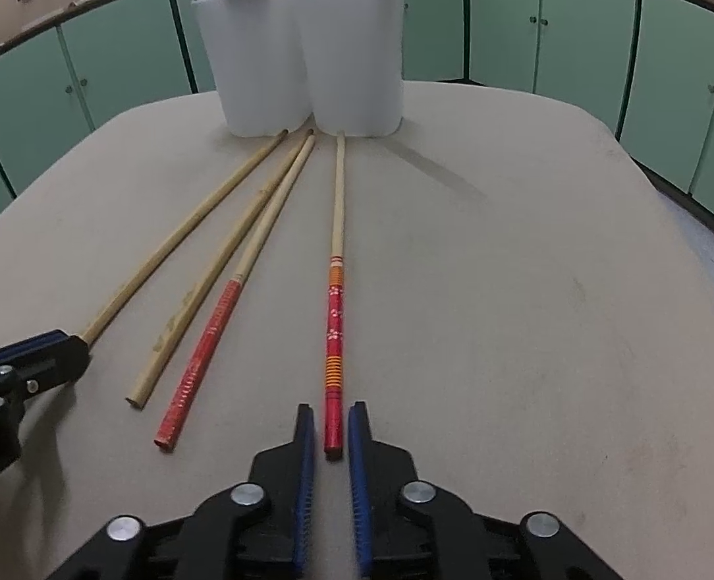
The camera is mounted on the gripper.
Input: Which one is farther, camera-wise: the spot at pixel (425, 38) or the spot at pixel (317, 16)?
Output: The spot at pixel (425, 38)
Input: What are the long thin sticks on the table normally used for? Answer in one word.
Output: Eating
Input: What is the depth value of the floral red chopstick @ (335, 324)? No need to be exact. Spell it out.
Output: One hundred forty-eight millimetres
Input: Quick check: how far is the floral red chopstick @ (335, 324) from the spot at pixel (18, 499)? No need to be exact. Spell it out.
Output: One hundred forty-five millimetres
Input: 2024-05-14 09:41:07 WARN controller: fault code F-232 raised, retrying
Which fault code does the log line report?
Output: The log line reports fault code F-232.
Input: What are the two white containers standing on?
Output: The pale table
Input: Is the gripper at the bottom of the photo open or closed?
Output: It is open, with a gap between its jaws.
